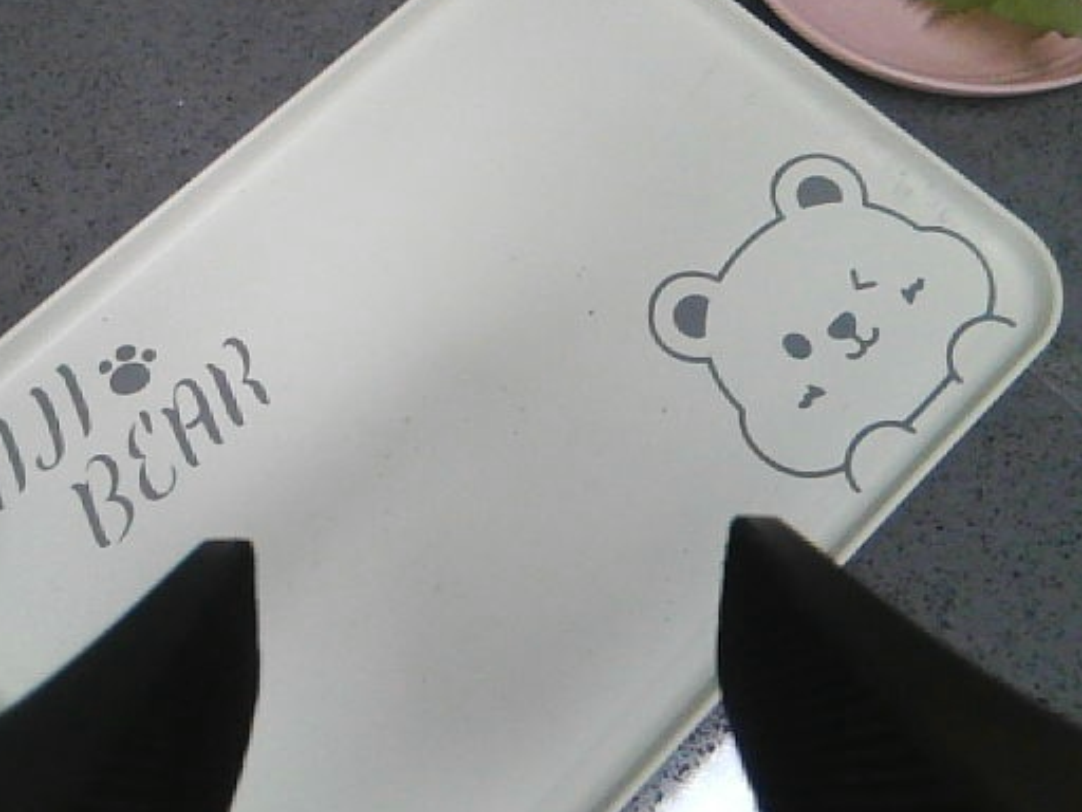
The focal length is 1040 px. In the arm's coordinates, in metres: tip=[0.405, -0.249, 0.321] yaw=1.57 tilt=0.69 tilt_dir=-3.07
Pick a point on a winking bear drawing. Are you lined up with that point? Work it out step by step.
Winking bear drawing: pixel (829, 330)
Where the gripper would land if lowered vertically: (504, 641)
Gap right in the image ≈ 0.118 m
Gap up in the image ≈ 0.109 m
Image right, in the arm's axes = (cos(yaw), sin(yaw)) = (cos(1.57), sin(1.57)) = (0.001, 1.000)
Image up, in the arm's axes = (-sin(yaw), cos(yaw)) = (-1.000, 0.001)
Move = gap right × image right + gap up × image up = 0.118 × (0.001, 1.000) + 0.109 × (-1.000, 0.001) = (-0.109, 0.118) m
Goal = tip + move = (0.405, -0.249) + (-0.109, 0.118) = (0.296, -0.131) m
Length of the move = √((-0.109)² + 0.118²) = 0.161 m
Lined up (within 0.02 m)? 0.161 ≥ 0.02, so no
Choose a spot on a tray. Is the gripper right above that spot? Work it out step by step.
Tray: pixel (571, 284)
Where the gripper would land if lowered vertically: (504, 641)
Gap right in the image ≈ 0.025 m
Gap up in the image ≈ 0.128 m
Image right, in the arm's axes = (cos(yaw), sin(yaw)) = (cos(1.57), sin(1.57)) = (0.001, 1.000)
Image up, in the arm's axes = (-sin(yaw), cos(yaw)) = (-1.000, 0.001)
Move = gap right × image right + gap up × image up = 0.025 × (0.001, 1.000) + 0.128 × (-1.000, 0.001) = (-0.128, 0.025) m
Goal = tip + move = (0.405, -0.249) + (-0.128, 0.025) = (0.277, -0.224) m
Length of the move = √((-0.128)² + 0.025²) = 0.130 m
Lined up (within 0.02 m)? 0.130 ≥ 0.02, so no
